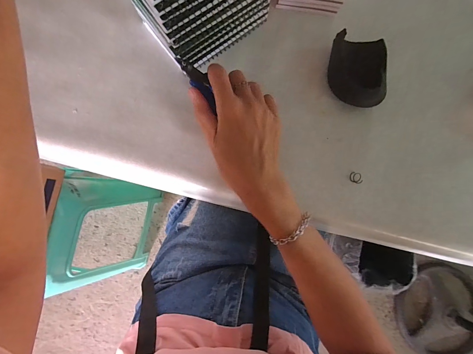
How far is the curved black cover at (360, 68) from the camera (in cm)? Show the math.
Edge pixels: (345, 28), (345, 103)
Physical size ~ 9.1 cm
Size in the image = 103 - 28 = 75 px
Focal length ~ 250 px
Distance = focal length * physical size / size in the image = 250 * 9.1 / 75 = 30.3 cm
